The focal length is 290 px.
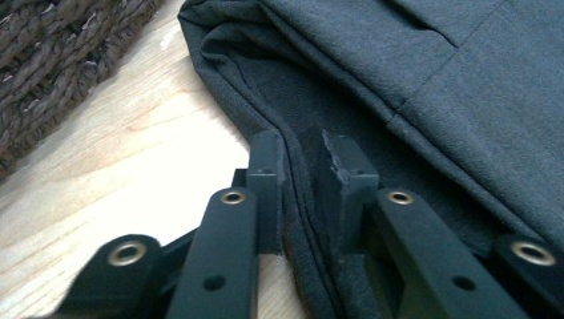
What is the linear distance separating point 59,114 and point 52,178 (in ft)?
0.081

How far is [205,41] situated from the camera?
10.9 centimetres

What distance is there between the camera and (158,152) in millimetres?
113

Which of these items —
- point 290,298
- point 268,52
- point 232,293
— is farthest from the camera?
point 268,52

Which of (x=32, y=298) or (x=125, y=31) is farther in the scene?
(x=125, y=31)

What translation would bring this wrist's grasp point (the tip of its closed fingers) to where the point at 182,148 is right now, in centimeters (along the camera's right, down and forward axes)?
(-4.9, -0.7, 0.3)

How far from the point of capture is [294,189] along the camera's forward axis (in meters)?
0.095

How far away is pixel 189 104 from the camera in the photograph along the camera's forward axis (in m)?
0.123

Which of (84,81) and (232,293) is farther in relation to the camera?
(84,81)

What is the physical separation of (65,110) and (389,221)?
12.4 centimetres

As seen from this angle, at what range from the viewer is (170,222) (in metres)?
0.102

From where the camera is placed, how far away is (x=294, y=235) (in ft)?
0.291

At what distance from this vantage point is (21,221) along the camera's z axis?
0.098 meters

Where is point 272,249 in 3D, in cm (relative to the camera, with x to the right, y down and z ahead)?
(-0.3, 2.6, 8.3)

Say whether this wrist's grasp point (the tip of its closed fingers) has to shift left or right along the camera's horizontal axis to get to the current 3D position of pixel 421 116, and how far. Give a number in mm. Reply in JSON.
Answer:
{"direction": "right", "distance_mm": 33}

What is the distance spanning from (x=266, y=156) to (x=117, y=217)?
2.36 inches

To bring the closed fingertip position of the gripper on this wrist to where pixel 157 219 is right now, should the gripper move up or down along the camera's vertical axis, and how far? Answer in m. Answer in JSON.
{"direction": "down", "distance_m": 0.019}

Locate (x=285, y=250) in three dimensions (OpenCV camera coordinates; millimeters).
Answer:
(1, 29, 91)

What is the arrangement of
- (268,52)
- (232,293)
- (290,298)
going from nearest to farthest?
(232,293) < (290,298) < (268,52)

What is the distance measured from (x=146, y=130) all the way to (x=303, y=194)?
69 mm

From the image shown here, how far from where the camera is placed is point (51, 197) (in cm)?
10.2

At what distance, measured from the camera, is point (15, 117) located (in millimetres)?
95

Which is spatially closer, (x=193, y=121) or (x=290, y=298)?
(x=290, y=298)

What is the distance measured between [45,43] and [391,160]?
125mm

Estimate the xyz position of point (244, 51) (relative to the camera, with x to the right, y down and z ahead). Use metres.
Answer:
(-0.015, -0.043, 0.113)

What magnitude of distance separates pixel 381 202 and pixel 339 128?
0.131 feet

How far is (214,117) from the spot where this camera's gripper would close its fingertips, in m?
0.043
